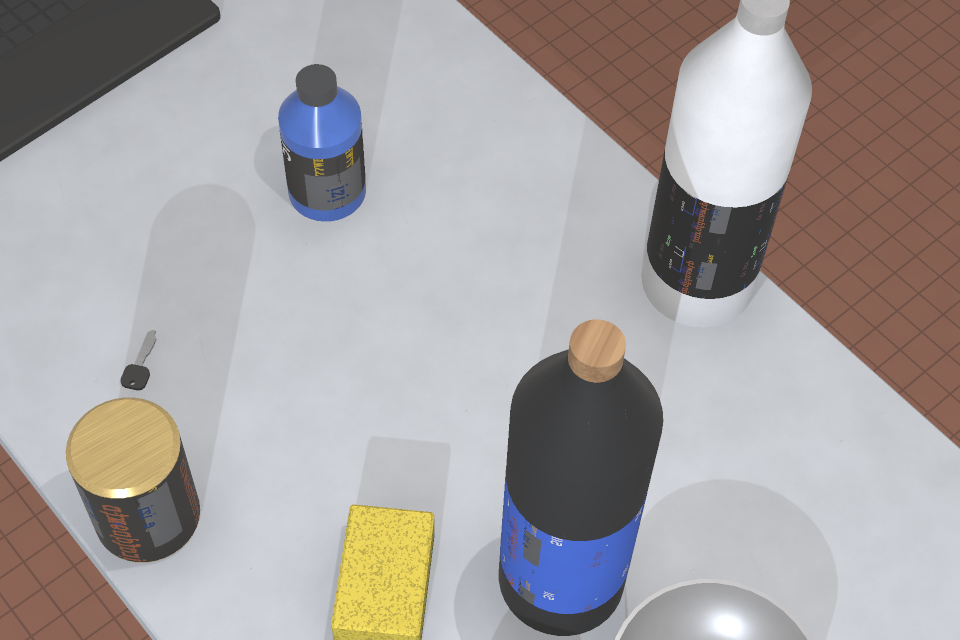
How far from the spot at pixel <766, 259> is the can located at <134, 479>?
1387 mm.
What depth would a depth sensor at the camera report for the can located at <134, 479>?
1030 mm.
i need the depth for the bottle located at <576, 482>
899 mm.
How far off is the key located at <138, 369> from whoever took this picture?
1197 mm.
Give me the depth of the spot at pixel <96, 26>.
1366 mm.
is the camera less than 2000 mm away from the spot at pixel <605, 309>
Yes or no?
Yes.
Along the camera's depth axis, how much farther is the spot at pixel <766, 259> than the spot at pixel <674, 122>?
1176 mm.
